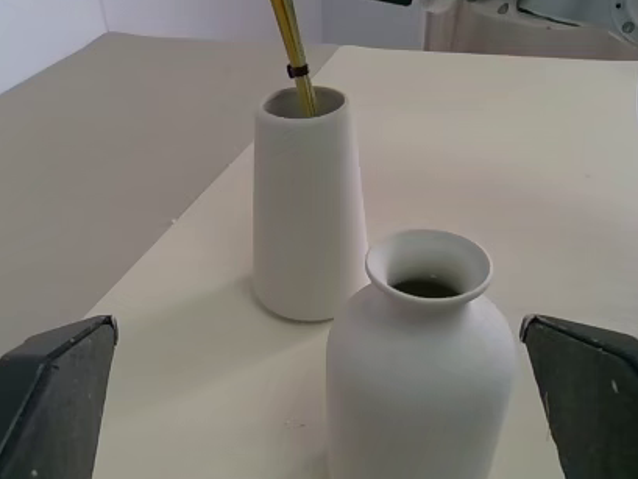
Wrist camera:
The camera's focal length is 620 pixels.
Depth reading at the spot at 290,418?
13 in
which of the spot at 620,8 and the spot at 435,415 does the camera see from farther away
the spot at 620,8
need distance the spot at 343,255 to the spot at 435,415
6 in
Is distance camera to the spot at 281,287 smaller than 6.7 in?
no
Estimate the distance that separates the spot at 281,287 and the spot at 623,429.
12 in
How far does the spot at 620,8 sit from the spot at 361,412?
9 in
